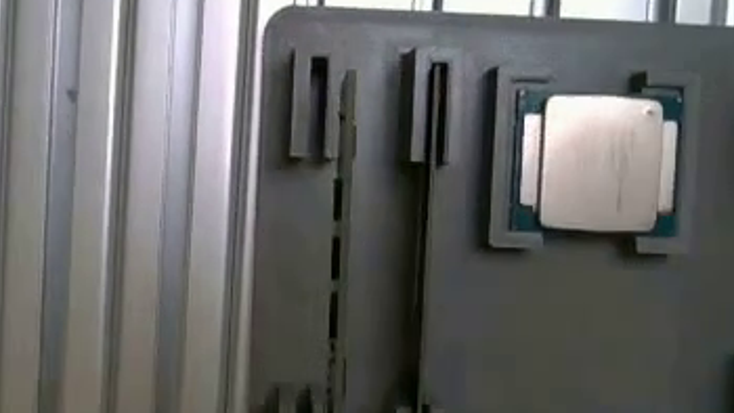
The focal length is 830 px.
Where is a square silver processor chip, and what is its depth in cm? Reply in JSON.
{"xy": [602, 151], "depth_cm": 25.6}
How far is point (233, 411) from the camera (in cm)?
28.0
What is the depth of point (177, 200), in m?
0.279
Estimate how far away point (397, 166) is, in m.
0.270
